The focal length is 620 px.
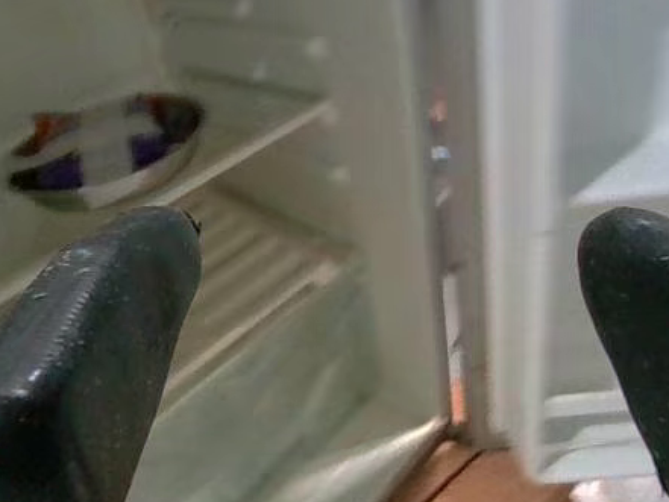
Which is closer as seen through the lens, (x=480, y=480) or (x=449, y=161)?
(x=449, y=161)

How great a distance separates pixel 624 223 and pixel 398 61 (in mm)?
418

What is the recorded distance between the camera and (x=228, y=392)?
585 mm

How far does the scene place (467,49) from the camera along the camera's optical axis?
0.436 meters

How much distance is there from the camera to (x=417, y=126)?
508mm

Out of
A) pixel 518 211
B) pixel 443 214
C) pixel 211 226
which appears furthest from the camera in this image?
pixel 211 226

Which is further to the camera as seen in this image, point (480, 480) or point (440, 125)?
point (480, 480)

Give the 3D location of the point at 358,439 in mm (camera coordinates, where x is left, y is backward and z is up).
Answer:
(-29, -749, -223)

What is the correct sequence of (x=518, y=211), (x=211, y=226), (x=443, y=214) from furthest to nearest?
(x=211, y=226) → (x=443, y=214) → (x=518, y=211)

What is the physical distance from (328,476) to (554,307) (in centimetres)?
35.5

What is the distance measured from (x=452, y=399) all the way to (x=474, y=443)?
0.221 ft

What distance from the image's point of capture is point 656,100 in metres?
0.450

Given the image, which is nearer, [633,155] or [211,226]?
[633,155]

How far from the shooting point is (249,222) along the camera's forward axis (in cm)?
70.0

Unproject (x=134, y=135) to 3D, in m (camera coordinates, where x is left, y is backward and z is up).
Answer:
(0.161, -0.495, 0.093)

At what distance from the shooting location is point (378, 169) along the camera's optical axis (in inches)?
22.44

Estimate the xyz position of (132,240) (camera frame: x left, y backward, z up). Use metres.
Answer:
(0.026, -0.081, 0.001)

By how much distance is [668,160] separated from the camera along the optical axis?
44.4 centimetres

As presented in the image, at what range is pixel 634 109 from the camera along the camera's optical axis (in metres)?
0.453

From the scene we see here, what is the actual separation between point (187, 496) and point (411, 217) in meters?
0.336

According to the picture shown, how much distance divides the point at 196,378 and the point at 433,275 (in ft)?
0.799

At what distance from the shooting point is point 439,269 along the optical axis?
1.980 ft
